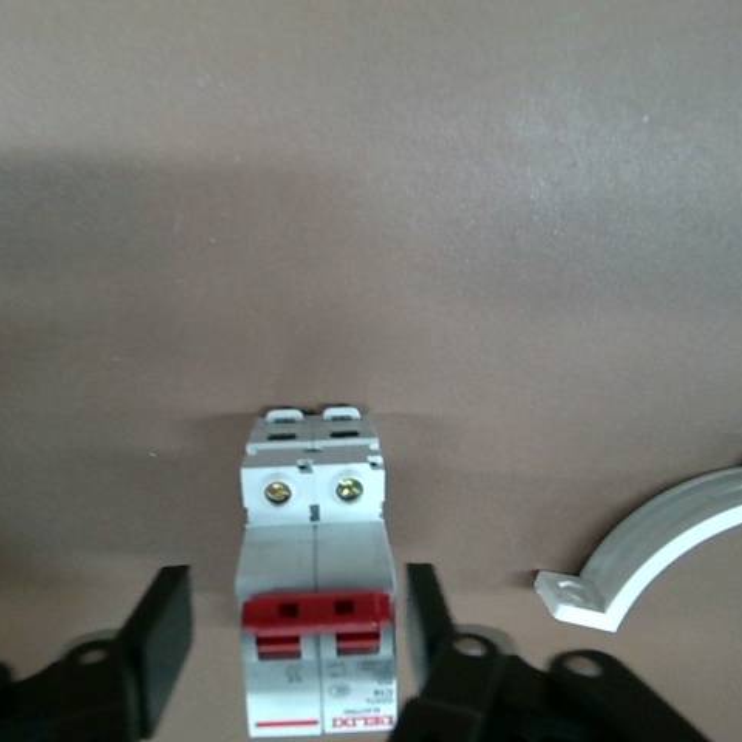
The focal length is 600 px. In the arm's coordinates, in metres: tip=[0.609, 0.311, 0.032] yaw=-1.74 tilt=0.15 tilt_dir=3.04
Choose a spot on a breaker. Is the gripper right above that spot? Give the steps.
Breaker: at (314, 619)
Spot straight below the gripper: (296, 591)
Offset right in the picture: about 0.006 m
Offset up in the picture: about 0.016 m, after correcting for the viewing angle (in raw pixels, the point is below the landing spot)
Picture right, in the arm's axes = (cos(yaw), sin(yaw)) = (cos(-1.74), sin(-1.74)) = (-0.168, -0.986)
Picture up, in the arm's axes = (-sin(yaw), cos(yaw)) = (0.986, -0.168)
Move = offset right * picture right + offset up * picture up = 0.006 * (-0.168, -0.986) + 0.016 * (0.986, -0.168) = (0.015, -0.009) m
Goal = tip + move = (0.609, 0.311) + (0.015, -0.009) = (0.624, 0.302) m
Distance to move = sqrt(0.015^2 + (-0.009)^2) = 0.017 m
Lined up (within 0.02 m)? 0.017 < 0.02, so yes
